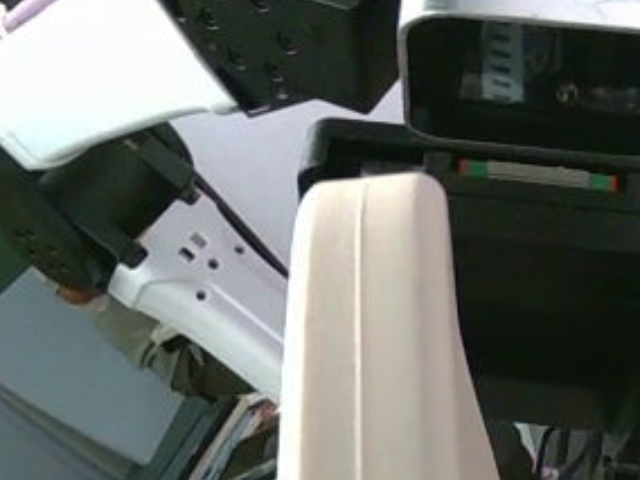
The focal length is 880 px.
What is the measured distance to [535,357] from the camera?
192mm

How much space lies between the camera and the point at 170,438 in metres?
3.523

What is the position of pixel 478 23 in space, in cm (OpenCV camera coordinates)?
(2.1, -2.8, 11.7)

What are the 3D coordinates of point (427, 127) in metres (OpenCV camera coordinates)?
(0.020, -0.020, 0.161)

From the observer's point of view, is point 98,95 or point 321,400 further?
point 98,95

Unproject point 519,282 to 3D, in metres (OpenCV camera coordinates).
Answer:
(0.039, 0.008, 0.171)

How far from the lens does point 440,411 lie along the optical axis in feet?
0.234

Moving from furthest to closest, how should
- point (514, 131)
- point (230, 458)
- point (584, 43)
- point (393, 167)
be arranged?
point (230, 458), point (393, 167), point (514, 131), point (584, 43)

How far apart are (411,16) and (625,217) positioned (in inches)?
2.55

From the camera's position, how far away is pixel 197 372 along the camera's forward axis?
157.6 centimetres

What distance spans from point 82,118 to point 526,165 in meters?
0.270

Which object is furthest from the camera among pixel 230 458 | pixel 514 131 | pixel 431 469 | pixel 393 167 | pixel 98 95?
pixel 230 458

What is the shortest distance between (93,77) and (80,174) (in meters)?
0.094

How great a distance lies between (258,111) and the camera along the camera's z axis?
0.309 meters

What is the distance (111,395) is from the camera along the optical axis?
11.514 feet

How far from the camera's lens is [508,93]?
0.138m

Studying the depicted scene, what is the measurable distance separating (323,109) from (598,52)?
65.1 cm

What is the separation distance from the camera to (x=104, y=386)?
137.76 inches

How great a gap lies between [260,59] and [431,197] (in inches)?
7.92

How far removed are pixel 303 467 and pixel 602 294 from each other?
4.56 inches

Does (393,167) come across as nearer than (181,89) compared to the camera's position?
Yes

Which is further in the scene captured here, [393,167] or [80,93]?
[80,93]

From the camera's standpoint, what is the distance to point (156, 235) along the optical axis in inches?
18.40
